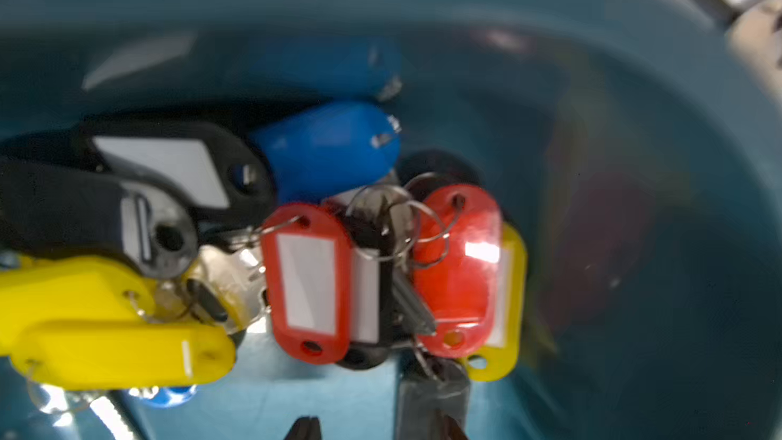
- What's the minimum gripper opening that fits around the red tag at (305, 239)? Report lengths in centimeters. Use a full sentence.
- The true width of the red tag at (305, 239) is 1.9 cm.
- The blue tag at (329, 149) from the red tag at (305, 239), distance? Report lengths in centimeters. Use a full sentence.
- Going straight from the blue tag at (329, 149) to the red tag at (305, 239) covers 1.9 cm.
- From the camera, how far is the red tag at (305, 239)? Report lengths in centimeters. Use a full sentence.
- The picture puts the red tag at (305, 239) at a depth of 7.7 cm.
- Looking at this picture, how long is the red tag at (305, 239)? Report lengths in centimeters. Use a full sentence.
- The estimate for the length of the red tag at (305, 239) is 3.8 cm.
